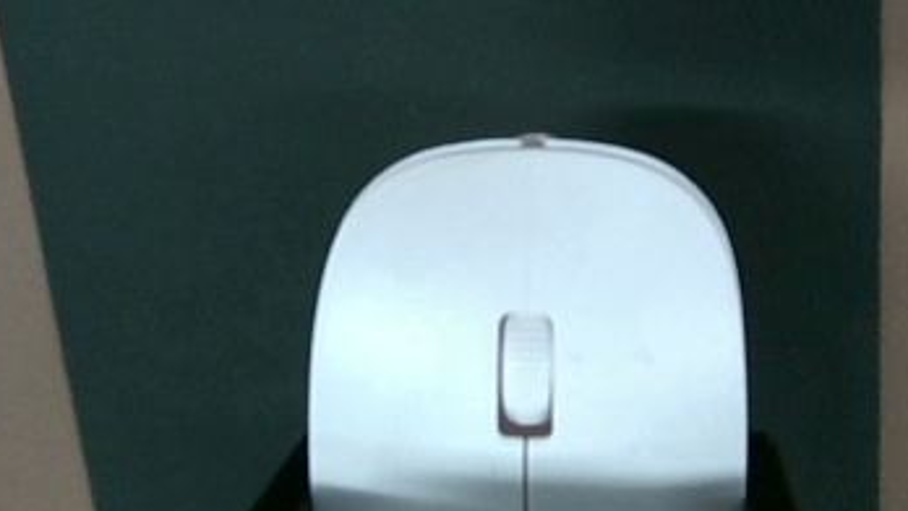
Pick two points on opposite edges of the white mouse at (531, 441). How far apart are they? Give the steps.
Physical span ≈ 5.4 cm
Endpoints: (309, 441), (744, 441)
Span in pixels = 744 - 309 = 435 px
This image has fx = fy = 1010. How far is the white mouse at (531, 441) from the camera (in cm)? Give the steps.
Distance from the camera = focal length × physical span / span in pixels = 1010 × 5.4 / 435 = 12.5 cm
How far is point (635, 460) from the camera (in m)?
0.123
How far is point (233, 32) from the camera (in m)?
0.183
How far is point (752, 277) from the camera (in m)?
0.185
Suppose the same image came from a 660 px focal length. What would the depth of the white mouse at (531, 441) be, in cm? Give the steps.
Distance from the camera = focal length × physical span / span in pixels = 660 × 5.4 / 435 = 8.2 cm
